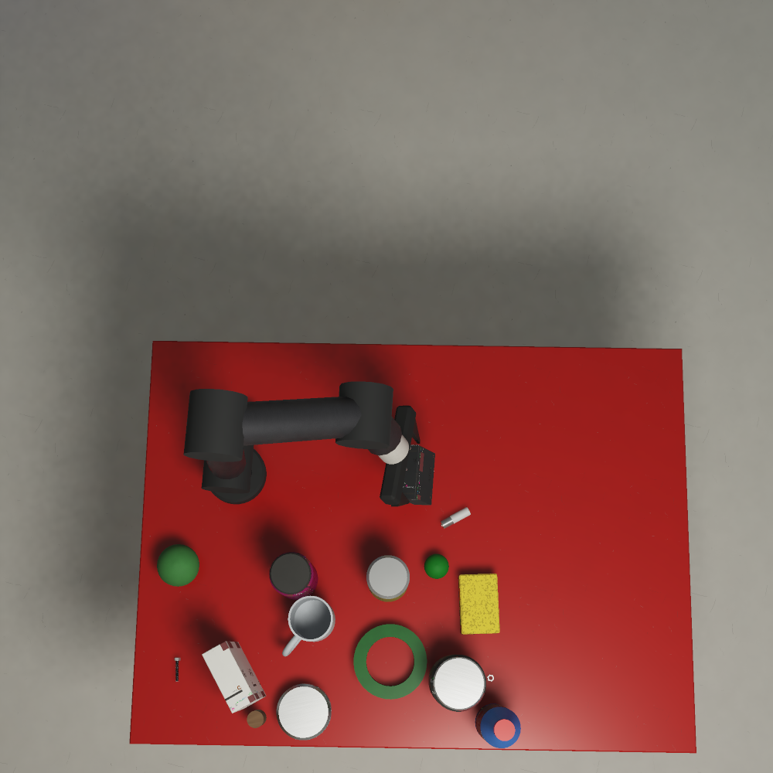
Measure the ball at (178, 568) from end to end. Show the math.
Actual size ≈ 6.5 cm
Opposite edges: (178, 544), (178, 586)
Size in pixels = 586 - 544 = 42 px
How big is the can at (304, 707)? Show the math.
Actual size ≈ 8.5 cm
Opposite edges: (304, 683), (304, 740)
Size in pixels = 740 - 683 = 57 px
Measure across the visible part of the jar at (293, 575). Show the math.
Actual size ≈ 6.4 cm
Opposite edges: (278, 591), (308, 561)
Size in pixels = √((308 - 278)² + (591 - 561)²) = 42 px
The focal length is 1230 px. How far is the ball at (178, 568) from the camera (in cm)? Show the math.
Depth = focal length · actual size / size in pixels = 1230 · 6.5 / 42 = 190.4 cm
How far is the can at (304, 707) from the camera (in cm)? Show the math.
Depth = focal length · actual size / size in pixels = 1230 · 8.5 / 57 = 183.4 cm
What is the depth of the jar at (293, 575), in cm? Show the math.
Depth = focal length · actual size / size in pixels = 1230 · 6.4 / 42 = 187.4 cm
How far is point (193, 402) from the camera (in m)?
1.547
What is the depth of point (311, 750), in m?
2.654
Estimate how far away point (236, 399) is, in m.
1.547
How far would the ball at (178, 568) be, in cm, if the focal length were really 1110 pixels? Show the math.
Depth = focal length · actual size / size in pixels = 1110 · 6.5 / 42 = 171.8 cm
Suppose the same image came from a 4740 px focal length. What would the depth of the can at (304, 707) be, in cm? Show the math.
Depth = focal length · actual size / size in pixels = 4740 · 8.5 / 57 = 706.8 cm
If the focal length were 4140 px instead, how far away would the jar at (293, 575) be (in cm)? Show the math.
Depth = focal length · actual size / size in pixels = 4140 · 6.4 / 42 = 630.9 cm
